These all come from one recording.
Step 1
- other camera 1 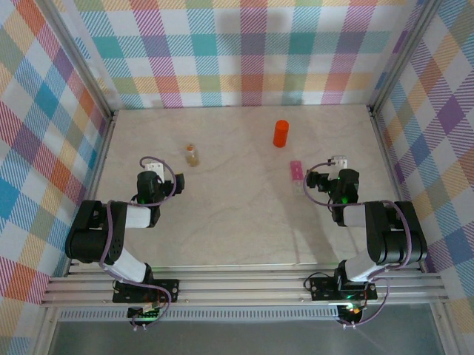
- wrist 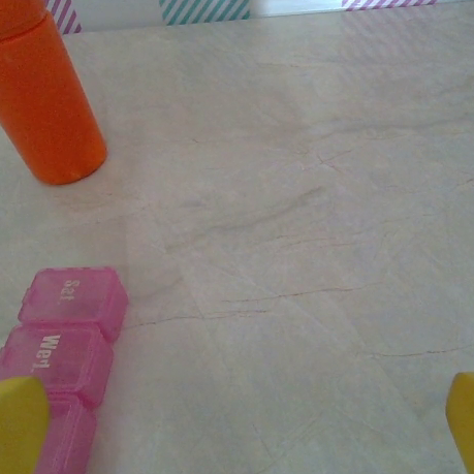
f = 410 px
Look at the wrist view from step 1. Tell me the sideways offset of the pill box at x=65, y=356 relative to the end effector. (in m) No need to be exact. Left by 0.07 metres
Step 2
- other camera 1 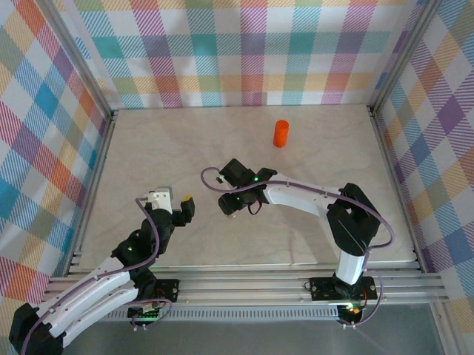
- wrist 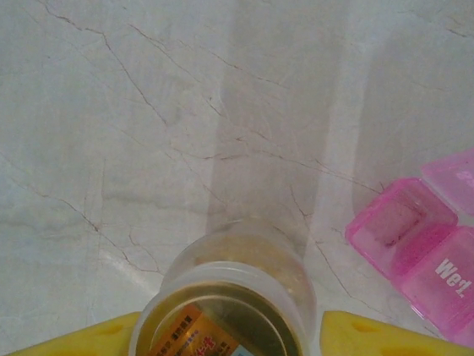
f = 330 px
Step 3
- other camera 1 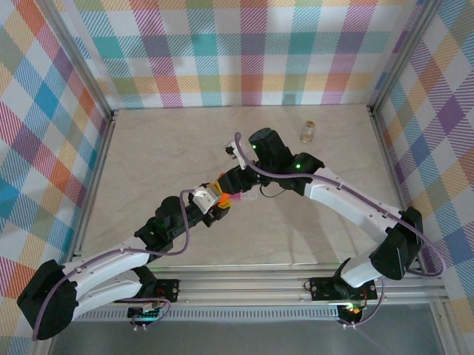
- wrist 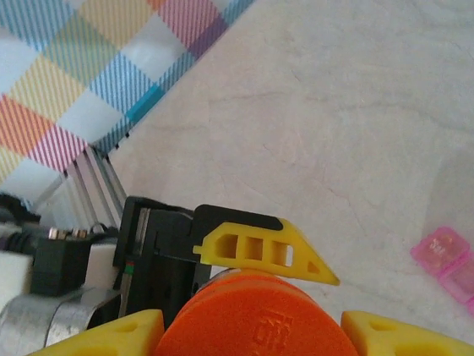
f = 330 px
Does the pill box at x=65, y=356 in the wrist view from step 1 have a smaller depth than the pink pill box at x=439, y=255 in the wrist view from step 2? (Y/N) N
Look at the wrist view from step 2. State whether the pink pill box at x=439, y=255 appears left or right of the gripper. Right
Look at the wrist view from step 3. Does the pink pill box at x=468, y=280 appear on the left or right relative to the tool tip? Right
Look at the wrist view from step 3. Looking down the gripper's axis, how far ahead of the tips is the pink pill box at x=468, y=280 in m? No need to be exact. 0.14 metres
